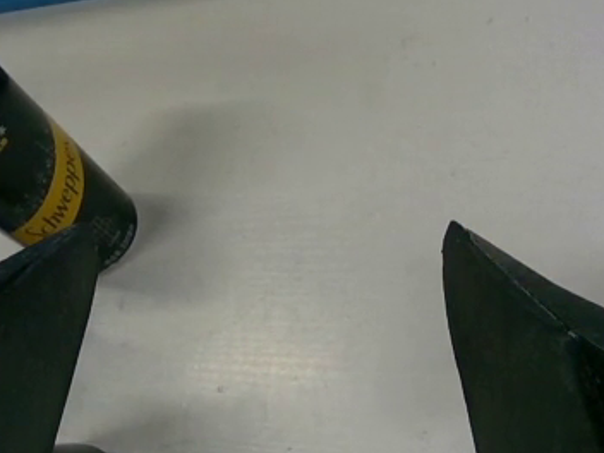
<question>Where along the depth axis is pixel (249, 354), counting from the camera?</question>
<answer>I'd say 13.5 in.</answer>
<question>I want to know how far pixel (213, 0) is from the camera.</question>
<answer>Estimated at 17.0 in.</answer>
<question>Between pixel (249, 354) and pixel (455, 165), how far is it?</question>
<answer>5.6 in</answer>
<question>For this image, determine the depth of pixel (455, 165).</question>
<answer>Close to 13.9 in.</answer>
<question>Compute the depth of pixel (589, 12) in camera coordinates.</question>
<answer>Around 14.4 in.</answer>
